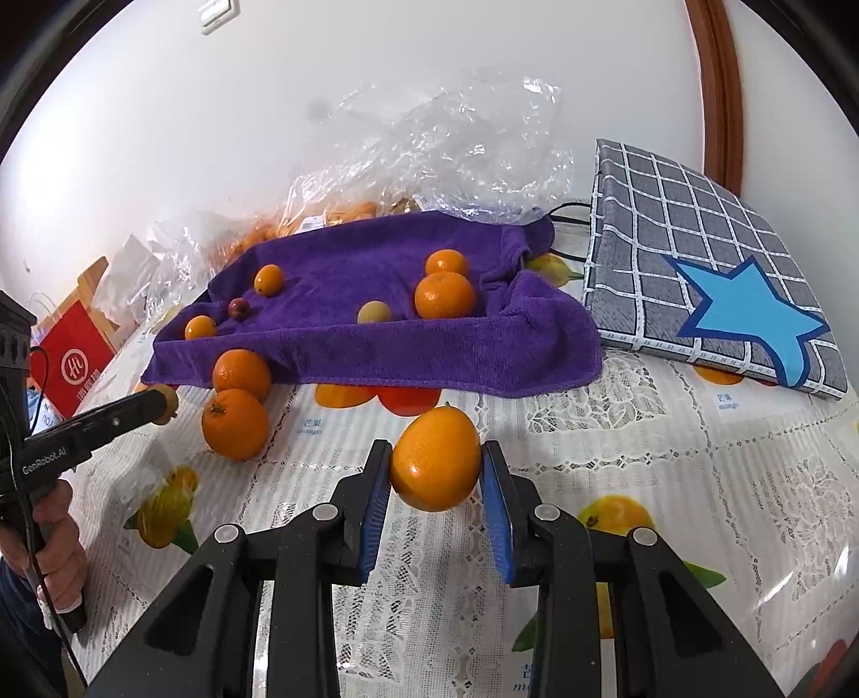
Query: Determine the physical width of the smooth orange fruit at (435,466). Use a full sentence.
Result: The estimated width of the smooth orange fruit at (435,466) is 3.1 centimetres.
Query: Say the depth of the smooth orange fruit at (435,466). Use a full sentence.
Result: The scene depth at the smooth orange fruit at (435,466) is 10.4 centimetres.
